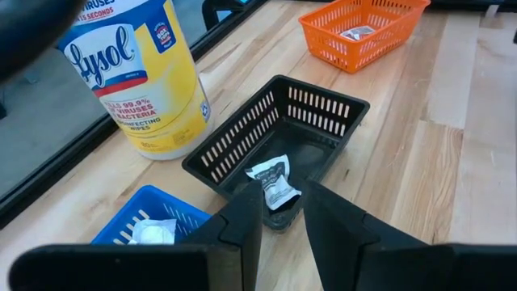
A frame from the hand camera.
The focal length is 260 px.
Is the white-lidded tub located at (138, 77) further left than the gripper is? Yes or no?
Yes
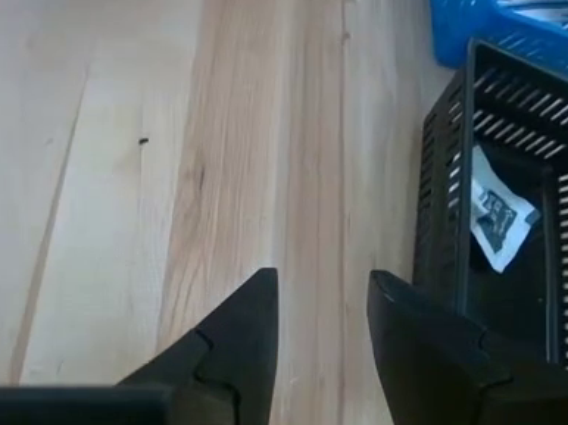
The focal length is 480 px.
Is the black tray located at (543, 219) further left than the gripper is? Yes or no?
No
